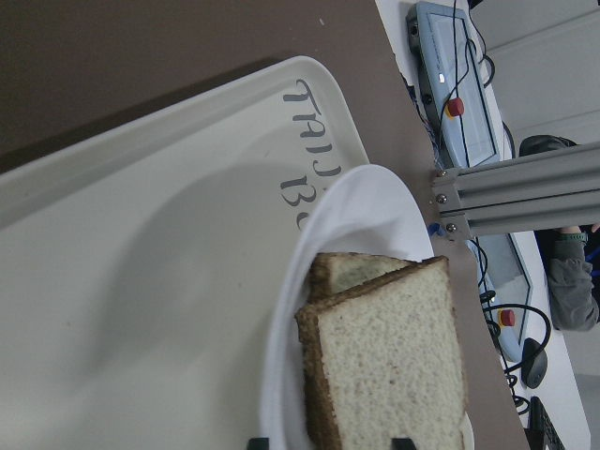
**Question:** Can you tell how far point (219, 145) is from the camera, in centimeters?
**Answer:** approx. 22.4 centimeters

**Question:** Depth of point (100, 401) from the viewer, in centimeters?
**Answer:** approx. 16.5 centimeters

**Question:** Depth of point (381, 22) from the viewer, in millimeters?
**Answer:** approx. 382 millimeters

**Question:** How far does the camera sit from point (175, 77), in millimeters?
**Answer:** approx. 210 millimeters

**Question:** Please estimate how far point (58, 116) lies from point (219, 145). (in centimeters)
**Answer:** approx. 7.7 centimeters

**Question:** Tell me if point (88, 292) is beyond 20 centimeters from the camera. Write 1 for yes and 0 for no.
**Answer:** 0

